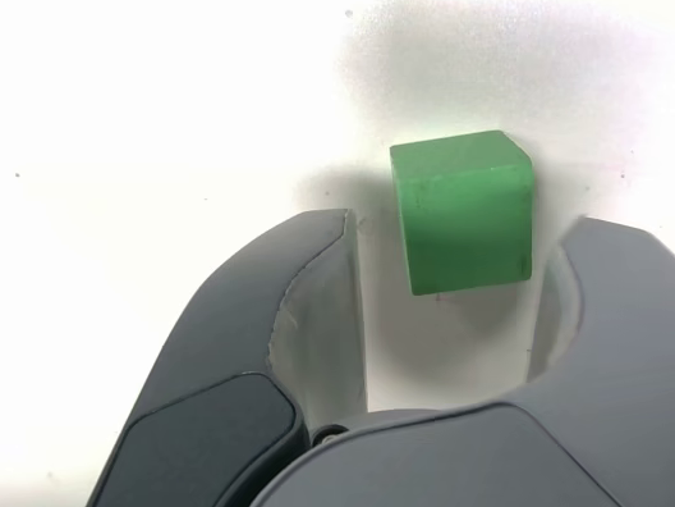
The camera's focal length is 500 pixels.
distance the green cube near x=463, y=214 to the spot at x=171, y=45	11.3 cm.
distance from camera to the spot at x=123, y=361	23.1 cm.
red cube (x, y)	No red cube in this image.
